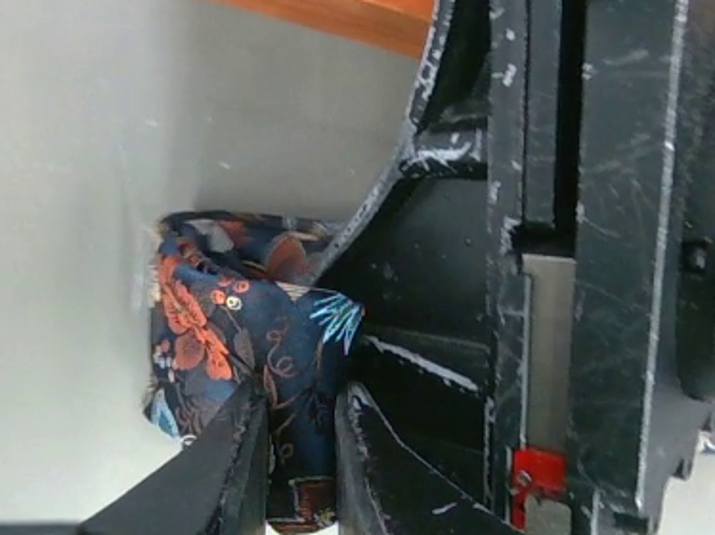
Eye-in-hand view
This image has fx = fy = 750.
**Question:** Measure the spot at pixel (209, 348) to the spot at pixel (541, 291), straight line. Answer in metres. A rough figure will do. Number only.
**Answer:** 0.07

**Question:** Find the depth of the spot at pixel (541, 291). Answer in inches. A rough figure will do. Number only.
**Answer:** 4

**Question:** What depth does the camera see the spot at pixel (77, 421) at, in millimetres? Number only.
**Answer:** 202

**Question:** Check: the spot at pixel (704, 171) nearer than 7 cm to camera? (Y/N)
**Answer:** N.

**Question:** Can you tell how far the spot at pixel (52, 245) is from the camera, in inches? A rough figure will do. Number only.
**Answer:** 8

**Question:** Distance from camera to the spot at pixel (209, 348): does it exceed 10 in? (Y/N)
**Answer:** N.

